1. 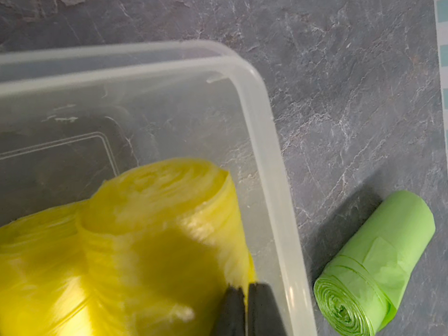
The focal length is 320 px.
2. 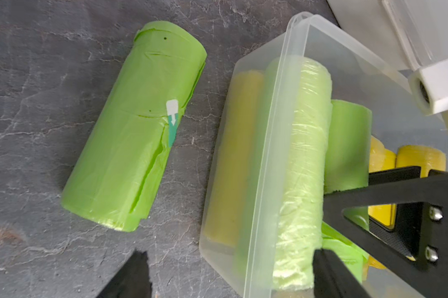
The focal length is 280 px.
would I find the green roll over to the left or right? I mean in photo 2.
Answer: left
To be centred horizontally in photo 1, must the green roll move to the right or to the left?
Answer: left
